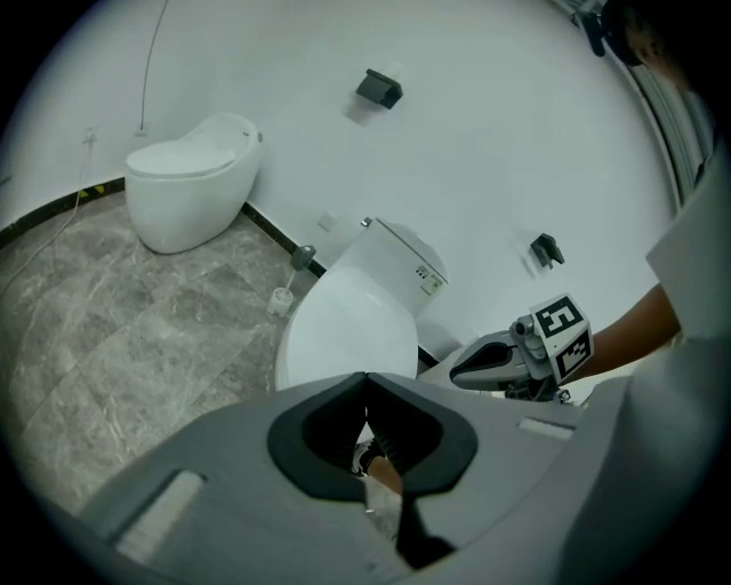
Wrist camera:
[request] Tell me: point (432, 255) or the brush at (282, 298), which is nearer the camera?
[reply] Point (432, 255), by the look of it.
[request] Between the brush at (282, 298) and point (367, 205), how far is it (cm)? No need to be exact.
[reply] It comes to 64 centimeters.
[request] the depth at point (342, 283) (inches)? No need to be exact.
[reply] 19 inches.
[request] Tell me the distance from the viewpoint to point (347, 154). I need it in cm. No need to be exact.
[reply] Looks like 76 centimeters.
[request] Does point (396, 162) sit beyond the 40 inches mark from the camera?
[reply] No
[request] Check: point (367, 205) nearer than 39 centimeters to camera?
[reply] No
